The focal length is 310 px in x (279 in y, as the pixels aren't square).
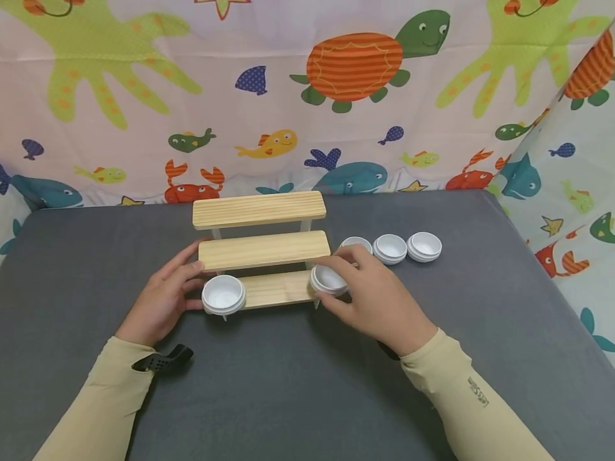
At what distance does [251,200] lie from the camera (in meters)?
0.482

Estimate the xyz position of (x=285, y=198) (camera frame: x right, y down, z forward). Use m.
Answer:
(-0.034, -0.055, 0.485)

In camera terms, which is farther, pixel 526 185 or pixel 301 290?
pixel 526 185

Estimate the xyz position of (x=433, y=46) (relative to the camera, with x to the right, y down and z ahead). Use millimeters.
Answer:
(181, -295, 454)

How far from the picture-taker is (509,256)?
0.629 metres

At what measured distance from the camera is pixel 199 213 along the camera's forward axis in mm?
459

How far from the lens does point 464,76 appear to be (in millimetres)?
510

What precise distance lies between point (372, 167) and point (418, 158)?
96 millimetres

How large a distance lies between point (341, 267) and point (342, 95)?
31.7 centimetres

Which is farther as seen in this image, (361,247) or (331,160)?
(331,160)

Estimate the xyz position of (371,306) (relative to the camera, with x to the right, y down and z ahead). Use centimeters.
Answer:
(7.6, 10.0, 36.9)

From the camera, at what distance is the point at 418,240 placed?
581 millimetres

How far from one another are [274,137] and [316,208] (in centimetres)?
18.5

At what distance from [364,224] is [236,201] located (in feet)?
0.968

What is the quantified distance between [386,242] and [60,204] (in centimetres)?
66.9

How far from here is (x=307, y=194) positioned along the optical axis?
49.4cm

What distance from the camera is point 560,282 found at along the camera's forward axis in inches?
23.19

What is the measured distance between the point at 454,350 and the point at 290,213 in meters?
0.286

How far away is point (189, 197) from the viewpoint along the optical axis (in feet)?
2.161

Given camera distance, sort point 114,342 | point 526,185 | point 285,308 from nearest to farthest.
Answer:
point 114,342 → point 285,308 → point 526,185

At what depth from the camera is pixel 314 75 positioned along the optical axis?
47.7cm

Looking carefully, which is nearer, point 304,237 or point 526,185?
point 304,237

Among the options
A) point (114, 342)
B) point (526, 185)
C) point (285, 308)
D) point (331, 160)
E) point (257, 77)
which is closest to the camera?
point (114, 342)
